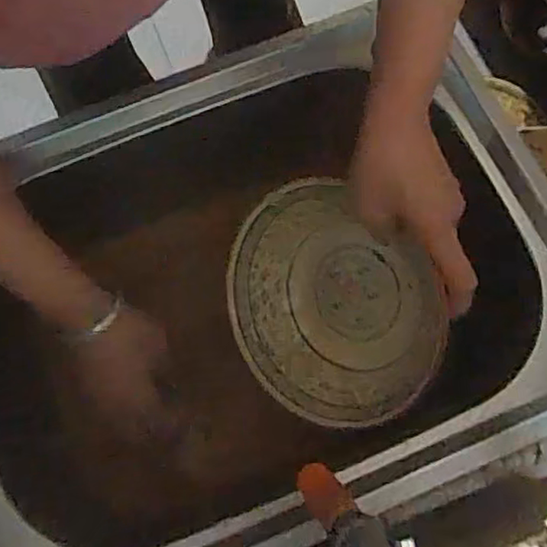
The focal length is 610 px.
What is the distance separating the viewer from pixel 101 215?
569 mm

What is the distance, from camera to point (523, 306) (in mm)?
551

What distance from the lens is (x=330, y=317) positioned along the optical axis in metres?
0.55

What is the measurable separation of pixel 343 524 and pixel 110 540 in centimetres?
31.5

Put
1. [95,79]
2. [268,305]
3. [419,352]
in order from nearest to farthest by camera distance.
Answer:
1. [419,352]
2. [268,305]
3. [95,79]

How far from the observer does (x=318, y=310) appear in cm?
55.4

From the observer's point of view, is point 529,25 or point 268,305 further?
point 529,25

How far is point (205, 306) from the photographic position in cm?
58.7

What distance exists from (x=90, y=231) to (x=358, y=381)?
0.919 ft

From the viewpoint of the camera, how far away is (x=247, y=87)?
491mm

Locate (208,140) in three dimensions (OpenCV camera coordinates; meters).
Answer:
(-0.067, -0.135, 0.602)

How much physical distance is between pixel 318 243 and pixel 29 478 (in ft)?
1.06

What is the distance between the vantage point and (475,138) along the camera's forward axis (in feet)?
1.58

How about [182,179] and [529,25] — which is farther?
[529,25]

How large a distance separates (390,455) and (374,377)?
4.18 inches

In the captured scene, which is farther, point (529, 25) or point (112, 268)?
point (529, 25)

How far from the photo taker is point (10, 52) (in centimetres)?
61.1

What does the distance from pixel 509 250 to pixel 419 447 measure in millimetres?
226

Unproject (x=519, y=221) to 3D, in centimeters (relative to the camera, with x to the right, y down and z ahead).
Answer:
(18.3, -4.0, 46.8)

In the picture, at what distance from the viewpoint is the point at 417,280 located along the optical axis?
0.51 metres

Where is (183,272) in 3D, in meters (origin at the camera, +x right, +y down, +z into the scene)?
(-0.089, -0.002, 0.590)

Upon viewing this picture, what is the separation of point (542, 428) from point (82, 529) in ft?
1.21

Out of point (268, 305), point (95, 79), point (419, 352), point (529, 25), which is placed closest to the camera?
point (419, 352)
